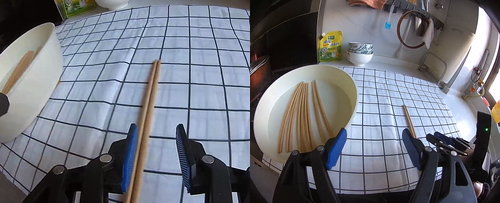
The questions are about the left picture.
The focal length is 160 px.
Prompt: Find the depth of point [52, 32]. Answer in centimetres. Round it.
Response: The camera is 24 centimetres from point [52, 32].

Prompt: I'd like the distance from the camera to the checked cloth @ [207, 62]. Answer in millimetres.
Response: Close to 203 millimetres.

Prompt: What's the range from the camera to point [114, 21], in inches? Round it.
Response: Estimated at 14 inches.

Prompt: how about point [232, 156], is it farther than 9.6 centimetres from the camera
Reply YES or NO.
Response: YES.

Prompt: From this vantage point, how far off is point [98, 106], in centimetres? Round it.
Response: It's about 21 centimetres away.

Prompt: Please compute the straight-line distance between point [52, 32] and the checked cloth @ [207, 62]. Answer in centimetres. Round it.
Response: Around 26 centimetres.

